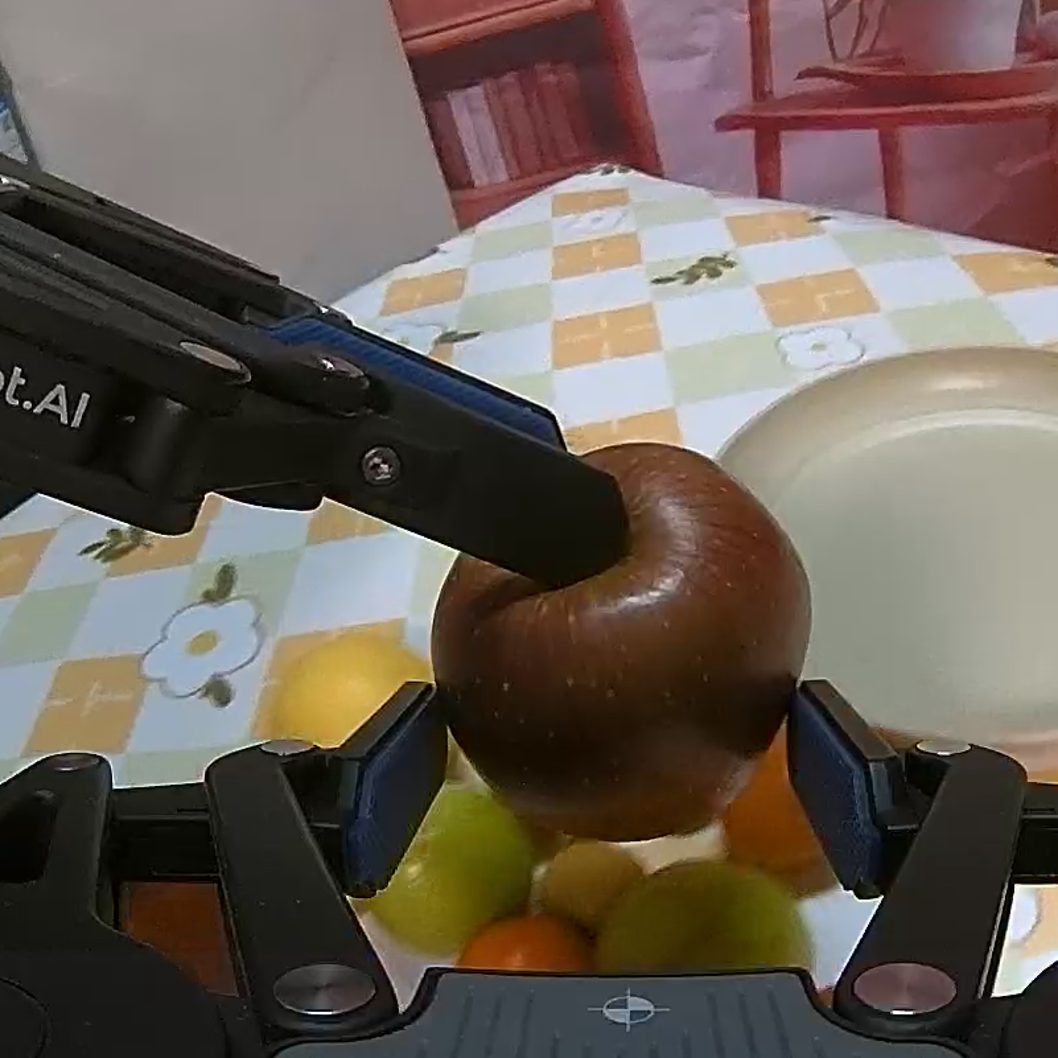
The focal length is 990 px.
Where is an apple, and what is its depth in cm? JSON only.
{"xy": [613, 704], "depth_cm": 12.5}
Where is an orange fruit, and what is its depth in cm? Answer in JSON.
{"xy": [518, 943], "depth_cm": 20.1}
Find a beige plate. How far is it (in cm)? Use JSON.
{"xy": [1040, 544], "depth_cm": 30.8}
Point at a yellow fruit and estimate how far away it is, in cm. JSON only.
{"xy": [349, 675], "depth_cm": 25.9}
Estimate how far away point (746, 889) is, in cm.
19.6
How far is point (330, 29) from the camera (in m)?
1.124
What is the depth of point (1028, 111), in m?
0.885
